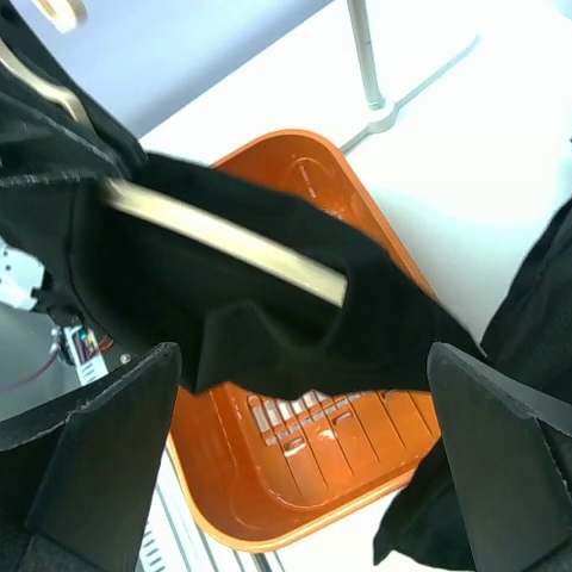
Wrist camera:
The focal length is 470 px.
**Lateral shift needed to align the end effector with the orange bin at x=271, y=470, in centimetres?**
Probably 4.1 centimetres to the left.

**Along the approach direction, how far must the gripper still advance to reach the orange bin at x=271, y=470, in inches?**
That'd be 4.2 inches.

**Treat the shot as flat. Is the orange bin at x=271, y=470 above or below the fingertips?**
In the shot, the orange bin at x=271, y=470 is below the fingertips.

